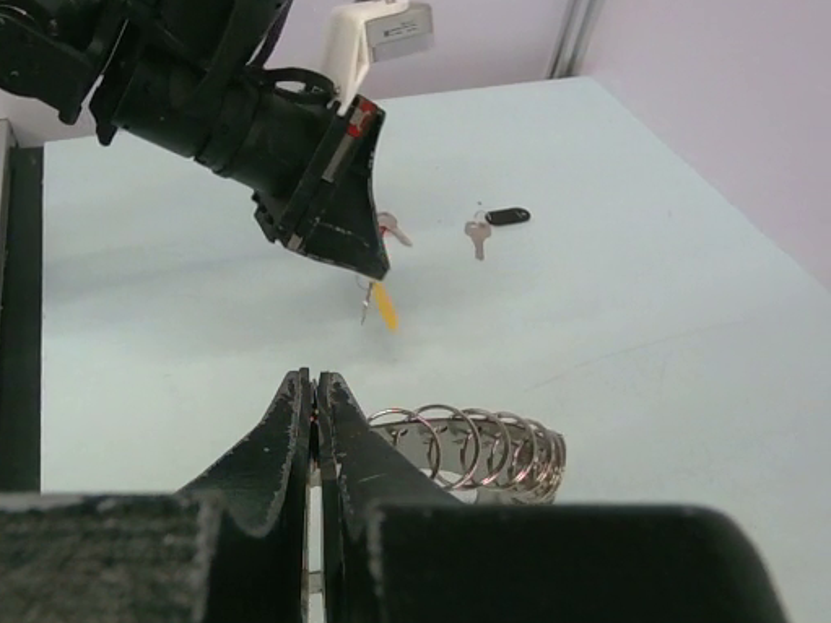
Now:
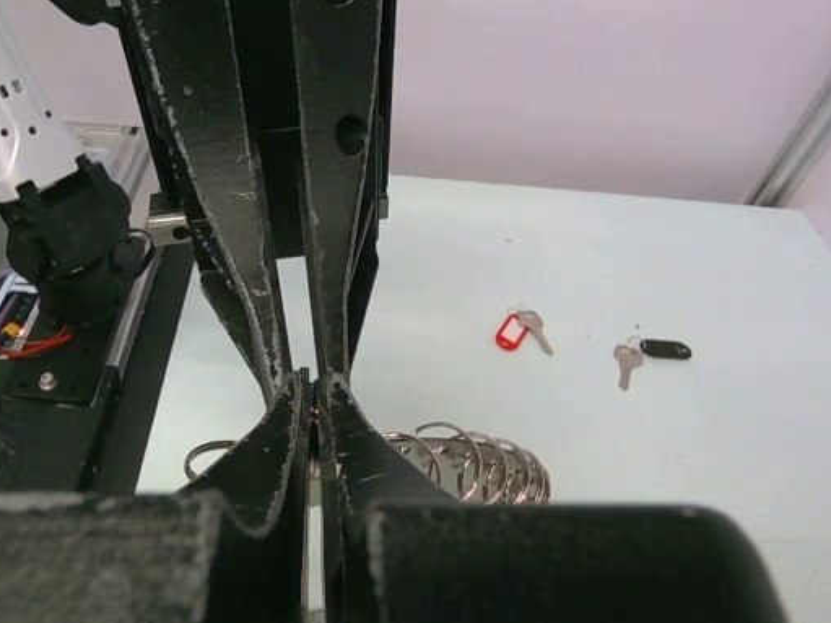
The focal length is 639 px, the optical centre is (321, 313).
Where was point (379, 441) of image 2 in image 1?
on the gripper
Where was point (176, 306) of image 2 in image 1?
[35, 290]
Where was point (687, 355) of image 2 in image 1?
[526, 217]
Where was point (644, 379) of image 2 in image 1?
[496, 247]
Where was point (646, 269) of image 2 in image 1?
[475, 152]
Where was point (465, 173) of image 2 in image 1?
hidden
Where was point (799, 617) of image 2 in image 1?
[661, 404]
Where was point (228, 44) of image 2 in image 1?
moved
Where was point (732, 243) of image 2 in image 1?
[543, 114]
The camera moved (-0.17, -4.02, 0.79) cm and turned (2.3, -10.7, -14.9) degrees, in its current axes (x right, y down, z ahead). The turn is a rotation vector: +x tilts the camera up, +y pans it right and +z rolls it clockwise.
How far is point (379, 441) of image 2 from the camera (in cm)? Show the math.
In image 1: it moves with the camera, so can't triangulate
Estimated depth ≈ 9.9 cm
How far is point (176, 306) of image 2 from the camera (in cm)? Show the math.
In image 1: (35, 290)
Lens distortion: small
Corrected for the turn = (35, 290) rotated by (-2.3, 10.7, 14.9) degrees = (179, 263)
Parallax in y = 263 − 306 = -43 px
Pixels from centre = 263 − 313 = -50 px
Depth = (focal length × move down − pixels from centre × move ahead) ÷ parallax = (639 × (-4.02) − (-50) × 0.79) ÷ (-43) = (-2568.78 − (-39.5)) ÷ (-43) = -2529.28 ÷ (-43) = 58.8 cm
